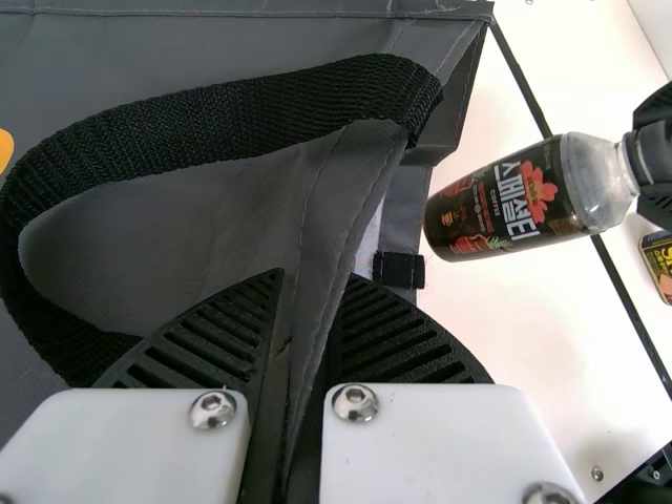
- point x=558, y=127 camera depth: 51.8 cm
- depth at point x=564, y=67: 55.1 cm
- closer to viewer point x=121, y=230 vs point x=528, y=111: Point x=121, y=230
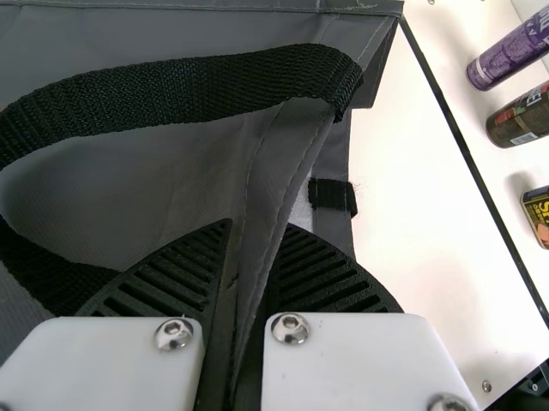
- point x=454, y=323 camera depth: 42.2 cm
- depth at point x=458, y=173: 48.6 cm
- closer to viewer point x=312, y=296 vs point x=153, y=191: Point x=312, y=296
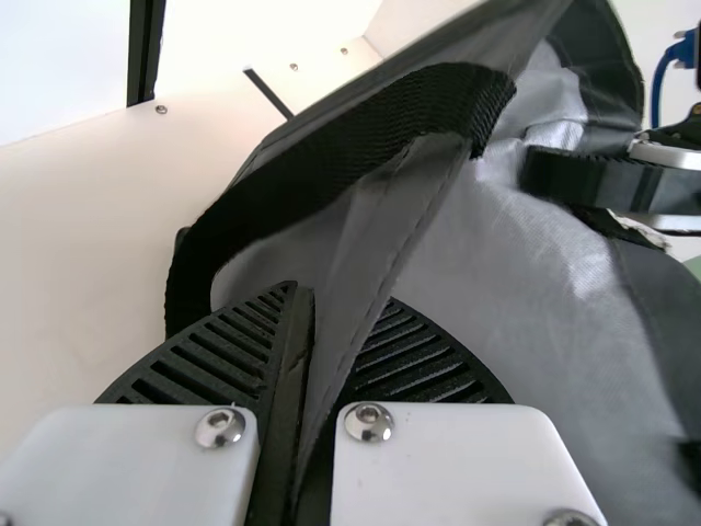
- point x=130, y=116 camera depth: 52.0 cm
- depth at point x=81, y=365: 39.2 cm
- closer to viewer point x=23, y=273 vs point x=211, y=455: Point x=211, y=455
